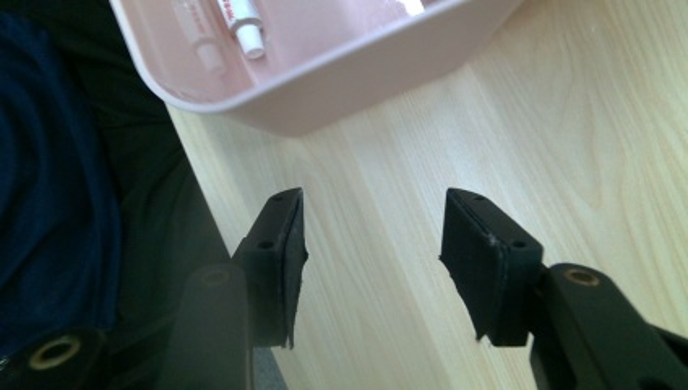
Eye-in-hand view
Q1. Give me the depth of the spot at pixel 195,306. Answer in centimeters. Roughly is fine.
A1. ~6 cm

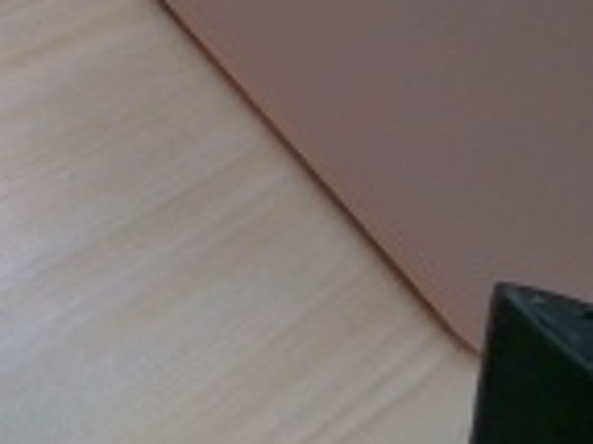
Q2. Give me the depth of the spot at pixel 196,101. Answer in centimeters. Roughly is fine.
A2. ~22 cm

